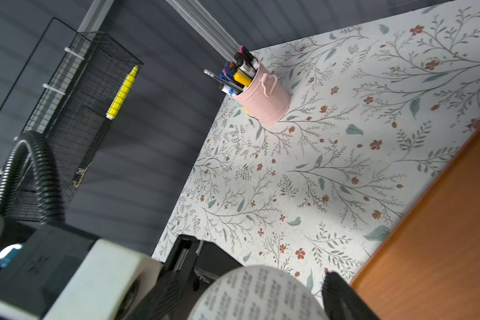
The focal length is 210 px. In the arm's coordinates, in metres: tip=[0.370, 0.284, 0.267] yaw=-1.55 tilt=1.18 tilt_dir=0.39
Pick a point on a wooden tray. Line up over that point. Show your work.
Wooden tray: pixel (463, 281)
Going straight down, the gripper lands at: (254, 285)
Error right in the picture: about 0.070 m
Error up in the picture: about 0.018 m
Picture right, in the arm's axes = (cos(yaw), sin(yaw)) = (cos(-1.55), sin(-1.55)) = (0.021, -1.000)
Picture up, in the arm's axes = (-sin(yaw), cos(yaw)) = (1.000, 0.021)
Move = error right * picture right + error up * picture up = 0.070 * (0.021, -1.000) + 0.018 * (1.000, 0.021) = (0.019, -0.070) m
Target = tip + move = (0.370, 0.284) + (0.019, -0.070) = (0.389, 0.214) m
Distance to move = sqrt(0.019^2 + (-0.070)^2) = 0.073 m
Already lined up (within 0.02 m)? 0.073 >= 0.02, so no
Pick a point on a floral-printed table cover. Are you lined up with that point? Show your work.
Floral-printed table cover: pixel (299, 191)
Going straight down, the gripper lands at: (254, 285)
Error right in the picture: about -0.101 m (measured parallel to the ground, though from here the point appears right of the landing spot)
Error up in the picture: about 0.166 m
Picture right, in the arm's axes = (cos(yaw), sin(yaw)) = (cos(-1.55), sin(-1.55)) = (0.021, -1.000)
Picture up, in the arm's axes = (-sin(yaw), cos(yaw)) = (1.000, 0.021)
Move = error right * picture right + error up * picture up = -0.101 * (0.021, -1.000) + 0.166 * (1.000, 0.021) = (0.164, 0.104) m
Target = tip + move = (0.370, 0.284) + (0.164, 0.104) = (0.534, 0.388) m
Distance to move = sqrt(0.164^2 + 0.104^2) = 0.194 m
Lined up (within 0.02 m)? 0.194 >= 0.02, so no
